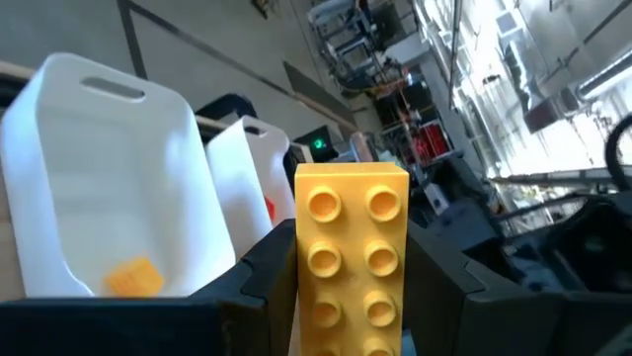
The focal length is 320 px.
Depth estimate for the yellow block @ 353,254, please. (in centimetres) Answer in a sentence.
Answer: The camera sees the yellow block @ 353,254 at a depth of 9.2 cm.
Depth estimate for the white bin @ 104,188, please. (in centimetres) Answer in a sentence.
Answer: The camera sees the white bin @ 104,188 at a depth of 30.4 cm.
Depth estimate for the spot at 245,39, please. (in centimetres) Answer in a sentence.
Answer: The camera sees the spot at 245,39 at a depth of 304.6 cm.
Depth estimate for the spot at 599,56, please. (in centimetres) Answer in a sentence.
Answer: The camera sees the spot at 599,56 at a depth of 314.2 cm.
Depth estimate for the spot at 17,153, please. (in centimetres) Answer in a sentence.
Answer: The camera sees the spot at 17,153 at a depth of 22.7 cm.
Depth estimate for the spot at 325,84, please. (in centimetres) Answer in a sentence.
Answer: The camera sees the spot at 325,84 at a depth of 481.9 cm.
